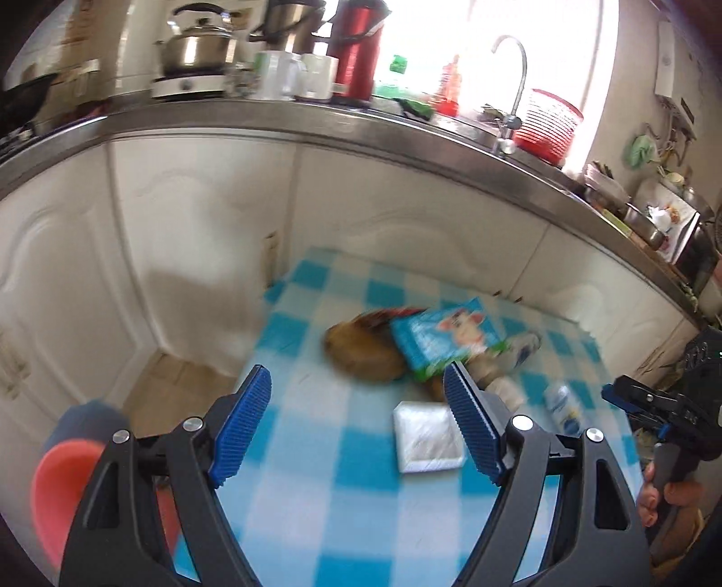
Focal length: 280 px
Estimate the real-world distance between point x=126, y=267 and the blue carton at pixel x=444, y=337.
It comes to 69.7 centimeters.
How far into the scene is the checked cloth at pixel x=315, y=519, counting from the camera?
Depth: 15.3 centimeters.
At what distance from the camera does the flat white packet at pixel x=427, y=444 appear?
It's roughly 21.5 centimeters from the lens.
